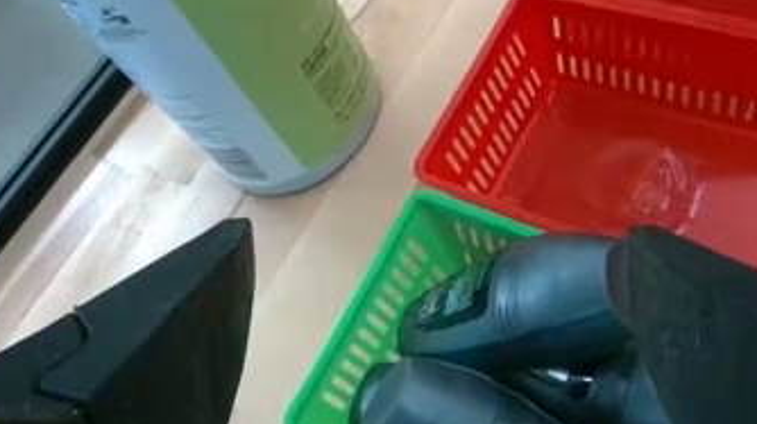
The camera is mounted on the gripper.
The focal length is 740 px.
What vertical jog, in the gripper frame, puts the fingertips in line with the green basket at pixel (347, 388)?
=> Down: 14.6 cm.
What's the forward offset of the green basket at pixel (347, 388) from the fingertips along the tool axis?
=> 14.5 cm.
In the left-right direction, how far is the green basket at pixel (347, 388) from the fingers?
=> Left: 2.1 cm.
